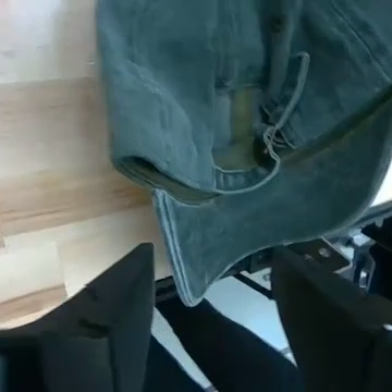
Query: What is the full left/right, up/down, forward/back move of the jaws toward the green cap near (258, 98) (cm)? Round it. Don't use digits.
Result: Right: four centimetres, then up: four centimetres, then forward: fifteen centimetres.
